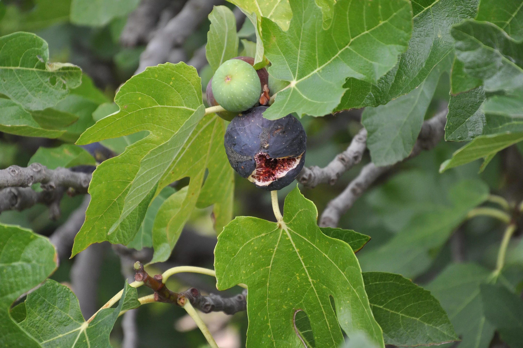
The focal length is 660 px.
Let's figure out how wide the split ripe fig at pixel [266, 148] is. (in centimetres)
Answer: About 4.3 centimetres across.
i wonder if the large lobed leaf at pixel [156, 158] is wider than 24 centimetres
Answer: No
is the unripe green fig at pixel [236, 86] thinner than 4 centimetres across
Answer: Yes
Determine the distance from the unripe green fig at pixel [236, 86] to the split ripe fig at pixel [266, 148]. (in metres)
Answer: Best guess: 0.035 metres.
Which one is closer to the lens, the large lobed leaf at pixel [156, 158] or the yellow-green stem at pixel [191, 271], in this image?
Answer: The closer one is the large lobed leaf.
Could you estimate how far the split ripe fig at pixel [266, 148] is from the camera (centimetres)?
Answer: 33.4 centimetres, roughly.
